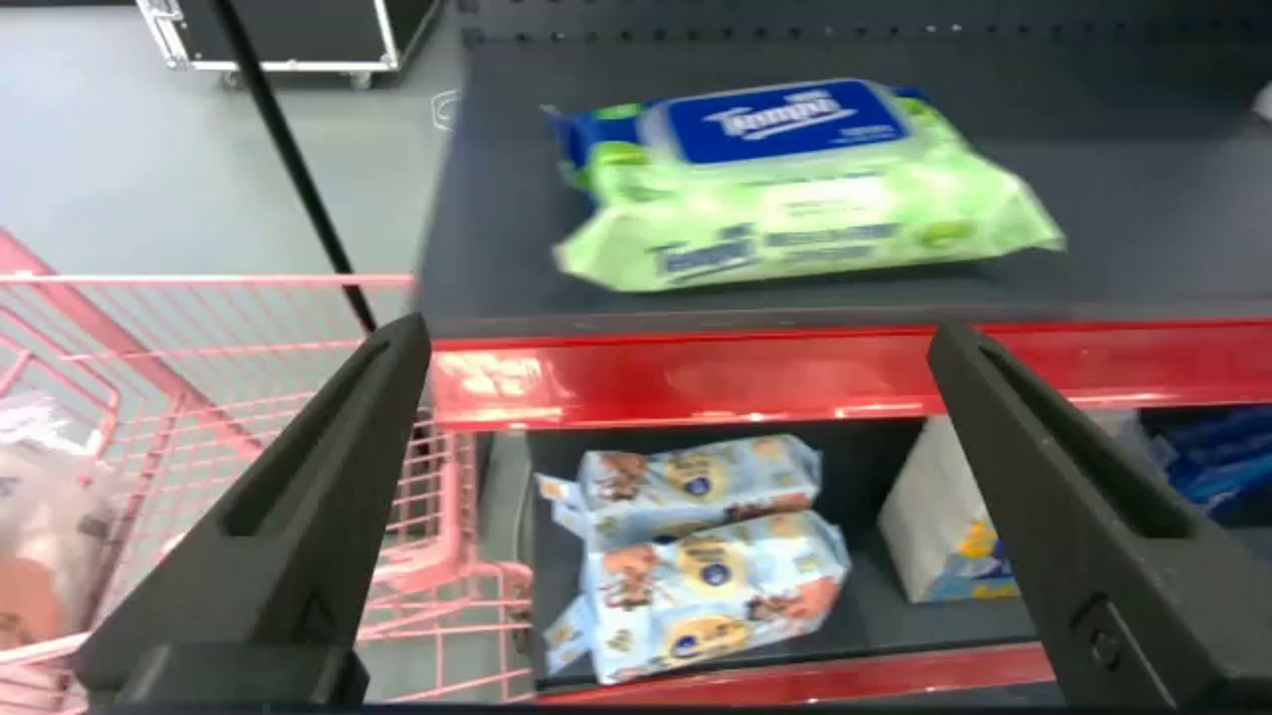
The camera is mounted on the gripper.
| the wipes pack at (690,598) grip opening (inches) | 4 |
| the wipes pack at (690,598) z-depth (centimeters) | 51 |
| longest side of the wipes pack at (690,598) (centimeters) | 27 |
